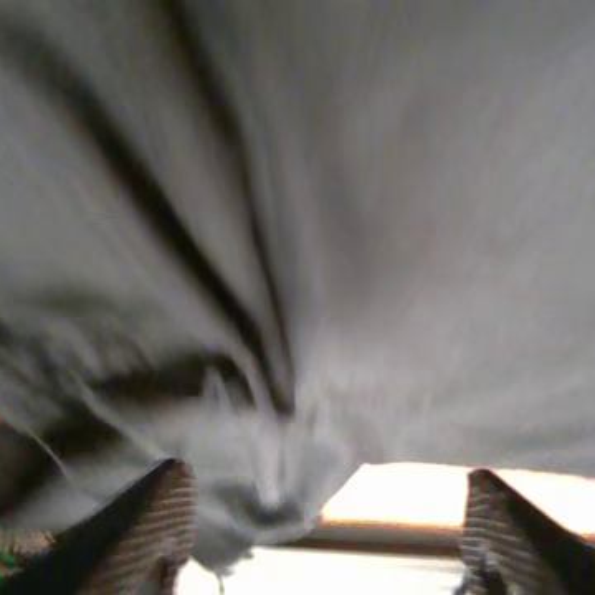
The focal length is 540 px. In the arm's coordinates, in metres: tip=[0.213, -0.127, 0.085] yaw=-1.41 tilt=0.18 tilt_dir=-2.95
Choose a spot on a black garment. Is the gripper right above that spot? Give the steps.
Black garment: at (288, 242)
Where the gripper would land: (329, 230)
Offset right in the picture ≈ -0.013 m
Offset up in the picture ≈ -0.004 m
Picture right, in the arm's axes = (cos(yaw), sin(yaw)) = (cos(-1.41), sin(-1.41)) = (0.160, -0.987)
Picture up, in the arm's axes = (-sin(yaw), cos(yaw)) = (0.987, 0.160)
Move = offset right × picture right + offset up × picture up = -0.013 × (0.160, -0.987) + (-0.004) × (0.987, 0.160) = (-0.006, 0.012) m
Target = tip + move = (0.213, -0.127) + (-0.006, 0.012) = (0.207, -0.115) m
Length of the move = √((-0.006)² + 0.012²) = 0.013 m
Lined up (within 0.02 m)? 0.013 < 0.02, so yes
